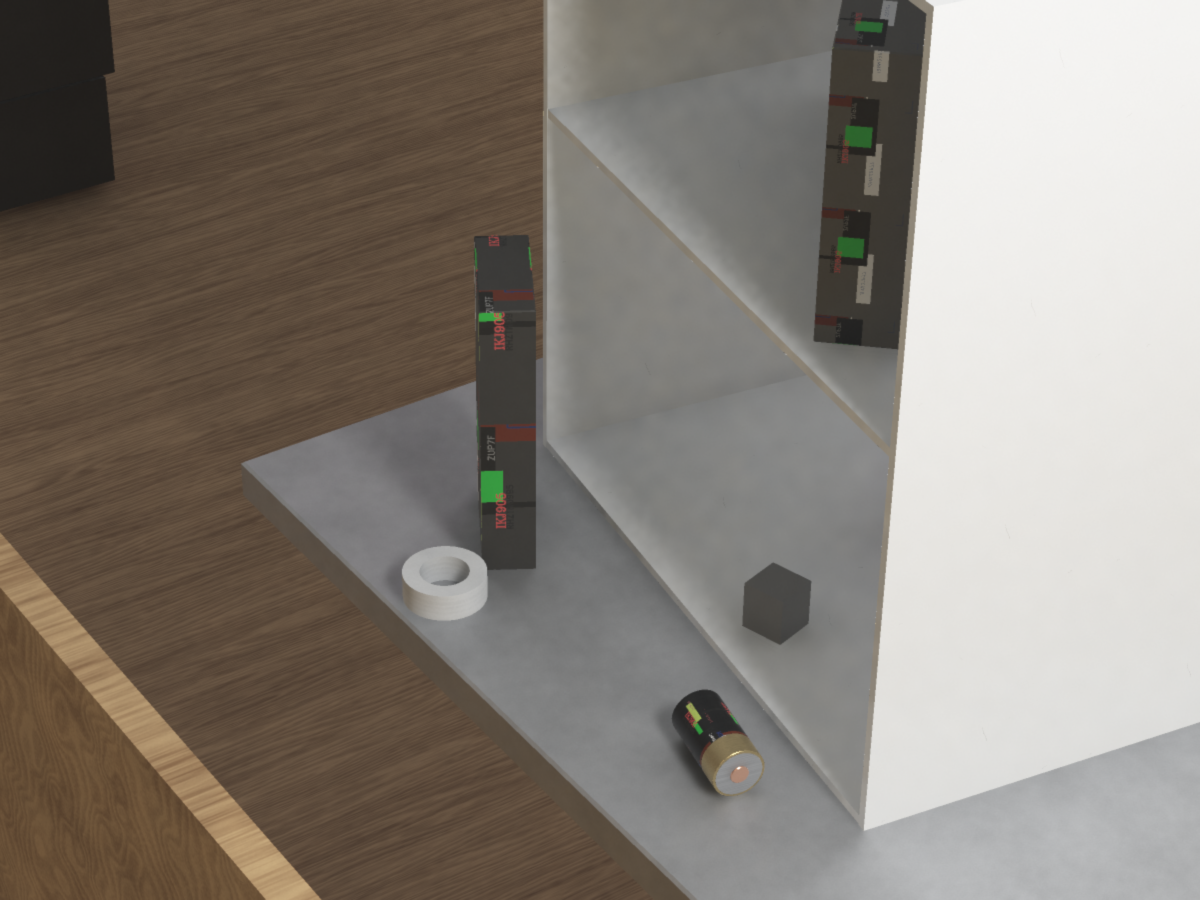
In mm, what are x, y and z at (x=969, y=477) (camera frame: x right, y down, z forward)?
(197, 15, 1502)

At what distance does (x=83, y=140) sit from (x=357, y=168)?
1.134ft

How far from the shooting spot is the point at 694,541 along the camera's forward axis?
1838 millimetres

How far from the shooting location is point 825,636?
175.5 centimetres

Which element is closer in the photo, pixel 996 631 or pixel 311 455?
pixel 996 631

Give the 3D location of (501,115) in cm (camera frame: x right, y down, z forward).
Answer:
(-12.9, -43.7, 366.9)

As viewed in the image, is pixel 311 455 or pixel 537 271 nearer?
pixel 311 455

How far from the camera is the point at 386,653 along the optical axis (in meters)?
2.719

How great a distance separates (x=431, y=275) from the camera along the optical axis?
3322mm

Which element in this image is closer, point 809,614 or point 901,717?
point 901,717

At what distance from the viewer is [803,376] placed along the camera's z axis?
200.8 cm

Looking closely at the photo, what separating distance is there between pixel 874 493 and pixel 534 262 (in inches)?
59.40

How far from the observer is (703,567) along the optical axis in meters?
1.815

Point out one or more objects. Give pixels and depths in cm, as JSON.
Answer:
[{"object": "battery", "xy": [718, 743], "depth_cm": 162.8}, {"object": "box", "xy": [868, 172], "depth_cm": 149.8}]

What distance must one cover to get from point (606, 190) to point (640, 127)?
0.083 meters

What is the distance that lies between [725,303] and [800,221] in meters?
0.271

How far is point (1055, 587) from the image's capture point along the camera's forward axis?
5.179 feet

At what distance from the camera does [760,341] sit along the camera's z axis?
1974 millimetres
